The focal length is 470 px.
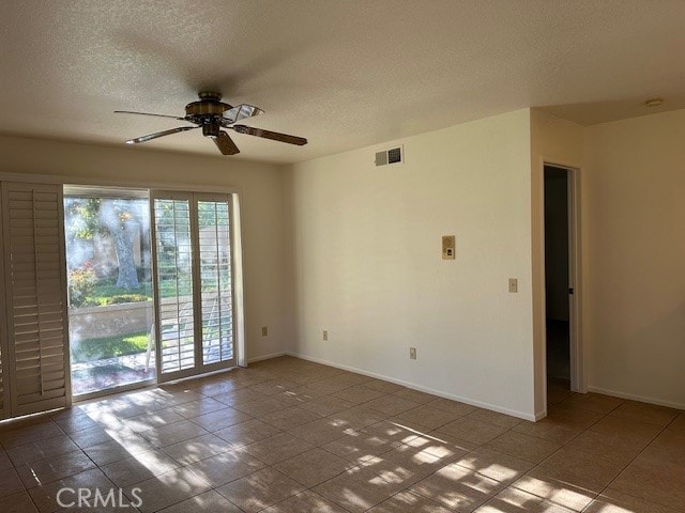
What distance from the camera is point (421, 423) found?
12.2ft

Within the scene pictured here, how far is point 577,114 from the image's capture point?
3842mm

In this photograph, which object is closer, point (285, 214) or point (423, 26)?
point (423, 26)

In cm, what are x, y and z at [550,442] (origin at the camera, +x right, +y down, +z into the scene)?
(146, 131, 329)

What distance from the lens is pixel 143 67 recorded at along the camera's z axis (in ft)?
8.53

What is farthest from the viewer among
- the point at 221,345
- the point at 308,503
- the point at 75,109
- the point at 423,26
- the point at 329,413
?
the point at 221,345

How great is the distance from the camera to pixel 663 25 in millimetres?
2217

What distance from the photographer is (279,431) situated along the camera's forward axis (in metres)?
3.63

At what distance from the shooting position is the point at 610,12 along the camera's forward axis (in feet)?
6.88

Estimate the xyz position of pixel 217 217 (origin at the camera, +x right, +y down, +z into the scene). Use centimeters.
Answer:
(-143, -45, 539)

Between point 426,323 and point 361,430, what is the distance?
4.17ft

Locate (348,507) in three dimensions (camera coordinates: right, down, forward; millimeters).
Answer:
(32, 1374, 2566)

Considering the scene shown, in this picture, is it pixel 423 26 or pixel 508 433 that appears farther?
pixel 508 433

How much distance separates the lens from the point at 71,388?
437 cm

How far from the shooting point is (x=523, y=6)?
2.04 m

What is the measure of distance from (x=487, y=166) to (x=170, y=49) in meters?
2.59

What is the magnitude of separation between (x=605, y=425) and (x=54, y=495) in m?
3.79

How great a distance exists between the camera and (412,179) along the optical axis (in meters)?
4.51

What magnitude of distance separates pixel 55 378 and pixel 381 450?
3055 millimetres

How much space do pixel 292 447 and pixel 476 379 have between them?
1709 millimetres

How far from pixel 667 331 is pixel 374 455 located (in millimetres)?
2673

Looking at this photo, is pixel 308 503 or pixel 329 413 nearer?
pixel 308 503

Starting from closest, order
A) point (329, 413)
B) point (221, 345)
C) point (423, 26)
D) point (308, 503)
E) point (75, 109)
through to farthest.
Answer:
point (423, 26) → point (308, 503) → point (75, 109) → point (329, 413) → point (221, 345)
